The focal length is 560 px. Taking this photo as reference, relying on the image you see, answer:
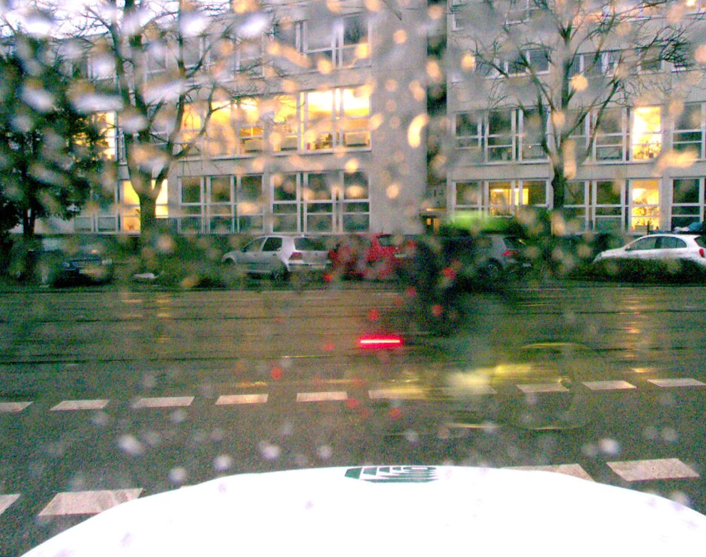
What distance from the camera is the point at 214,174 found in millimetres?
28088

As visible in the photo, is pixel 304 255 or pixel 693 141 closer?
pixel 304 255

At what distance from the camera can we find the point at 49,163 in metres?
21.5

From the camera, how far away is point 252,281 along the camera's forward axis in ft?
52.9

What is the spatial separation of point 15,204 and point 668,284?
22194mm

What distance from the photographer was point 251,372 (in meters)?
6.06

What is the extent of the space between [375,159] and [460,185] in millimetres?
9243

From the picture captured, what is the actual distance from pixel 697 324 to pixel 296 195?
2267 cm

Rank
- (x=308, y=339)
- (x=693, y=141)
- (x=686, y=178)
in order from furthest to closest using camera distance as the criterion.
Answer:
1. (x=686, y=178)
2. (x=693, y=141)
3. (x=308, y=339)

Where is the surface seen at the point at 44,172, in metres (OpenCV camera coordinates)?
(-11.00, -3.78, 20.56)

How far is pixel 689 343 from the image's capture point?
23.8ft

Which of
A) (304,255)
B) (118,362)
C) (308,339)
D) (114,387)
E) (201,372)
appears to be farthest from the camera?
(304,255)

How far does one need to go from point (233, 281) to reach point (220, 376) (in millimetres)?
9595

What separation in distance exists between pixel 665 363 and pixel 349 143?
2088 cm

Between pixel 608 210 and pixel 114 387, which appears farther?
pixel 608 210

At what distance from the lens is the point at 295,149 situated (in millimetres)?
26525

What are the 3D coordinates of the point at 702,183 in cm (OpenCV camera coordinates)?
(1756, -471, 2700)

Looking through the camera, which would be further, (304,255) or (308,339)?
(304,255)

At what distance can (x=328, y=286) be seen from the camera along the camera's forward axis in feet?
50.7

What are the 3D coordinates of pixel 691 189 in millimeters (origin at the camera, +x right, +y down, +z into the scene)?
(19480, -5089, 30960)

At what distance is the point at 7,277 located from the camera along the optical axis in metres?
18.7

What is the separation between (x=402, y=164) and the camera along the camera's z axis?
27.8 metres

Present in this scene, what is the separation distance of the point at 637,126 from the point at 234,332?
3084cm
